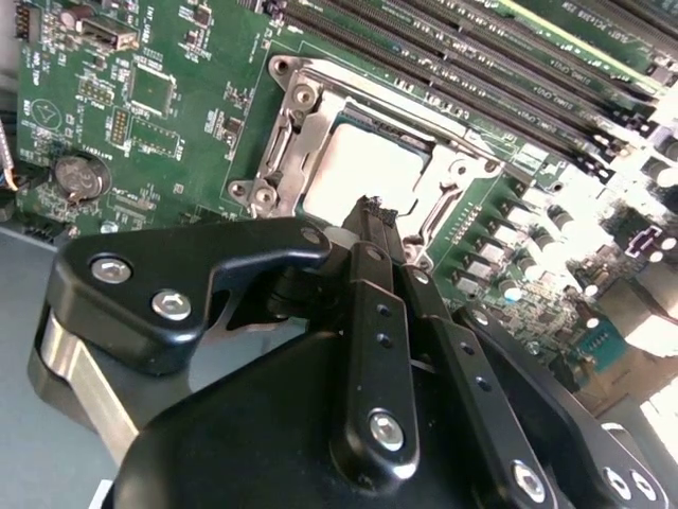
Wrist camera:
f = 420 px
Of the point at [512, 469] and the cpu @ [367, 170], the one farther from the camera is the cpu @ [367, 170].
In this image, the depth of the point at [585, 483] is roughly 80mm.
The point at [611, 420] sits 208mm from the camera.
Measured point to point, the point at [585, 483] and the cpu @ [367, 170] are 125mm apart.
Seen from the camera, the point at [54, 21] lies at a depth of 155mm.
distance from the point at [528, 229] to the point at [611, 420] is roughly 108mm
